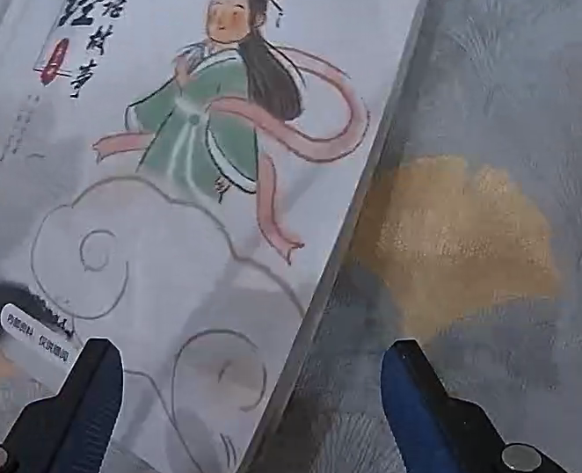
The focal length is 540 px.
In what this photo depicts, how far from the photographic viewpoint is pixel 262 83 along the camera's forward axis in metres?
0.15

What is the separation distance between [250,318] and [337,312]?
0.075ft

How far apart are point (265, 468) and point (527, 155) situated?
0.10 m

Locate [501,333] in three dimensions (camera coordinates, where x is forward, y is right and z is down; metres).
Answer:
(0.117, 0.049, 0.023)

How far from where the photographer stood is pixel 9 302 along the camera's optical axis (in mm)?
168

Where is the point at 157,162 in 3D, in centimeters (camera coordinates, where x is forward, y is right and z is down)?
(15.6, -3.9, -2.2)

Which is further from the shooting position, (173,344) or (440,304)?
(173,344)

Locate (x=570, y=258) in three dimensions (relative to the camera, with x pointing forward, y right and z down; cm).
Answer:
(11.4, 6.5, 0.6)

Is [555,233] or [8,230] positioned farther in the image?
[8,230]

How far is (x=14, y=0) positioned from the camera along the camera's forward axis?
198mm

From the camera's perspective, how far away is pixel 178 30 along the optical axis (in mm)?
163

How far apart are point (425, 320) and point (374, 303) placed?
13mm

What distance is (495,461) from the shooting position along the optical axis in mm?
77

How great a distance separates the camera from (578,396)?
108 mm

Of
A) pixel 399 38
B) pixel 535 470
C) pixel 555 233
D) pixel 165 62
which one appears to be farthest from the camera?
pixel 165 62

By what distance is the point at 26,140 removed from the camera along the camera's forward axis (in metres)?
0.18

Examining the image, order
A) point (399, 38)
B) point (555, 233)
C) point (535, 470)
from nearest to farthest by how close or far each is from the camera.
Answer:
point (535, 470) < point (555, 233) < point (399, 38)

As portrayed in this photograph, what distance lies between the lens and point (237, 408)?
0.443 feet

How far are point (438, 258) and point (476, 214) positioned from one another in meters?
0.01

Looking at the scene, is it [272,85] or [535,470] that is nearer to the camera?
[535,470]

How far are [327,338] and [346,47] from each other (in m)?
0.08

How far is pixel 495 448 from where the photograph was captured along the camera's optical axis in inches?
3.16

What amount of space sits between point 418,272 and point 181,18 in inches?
4.28
